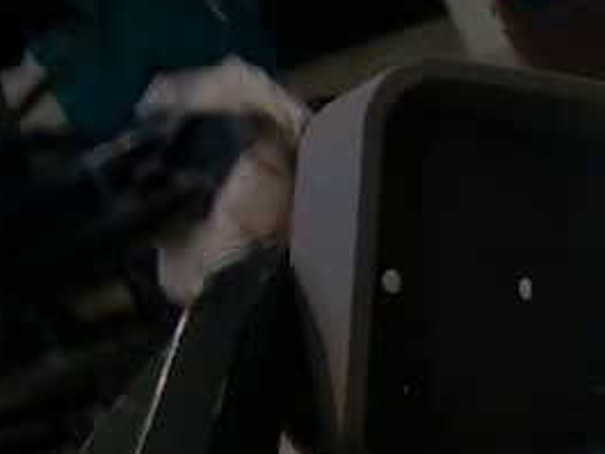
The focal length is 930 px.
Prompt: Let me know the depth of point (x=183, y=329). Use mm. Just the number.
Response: 89

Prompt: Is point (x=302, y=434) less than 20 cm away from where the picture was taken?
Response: Yep

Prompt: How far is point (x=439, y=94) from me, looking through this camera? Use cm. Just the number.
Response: 9.4

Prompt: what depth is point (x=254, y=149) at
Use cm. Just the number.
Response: 19.8

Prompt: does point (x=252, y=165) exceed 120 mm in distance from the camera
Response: Yep

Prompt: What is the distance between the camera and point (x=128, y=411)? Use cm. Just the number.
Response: 8.0

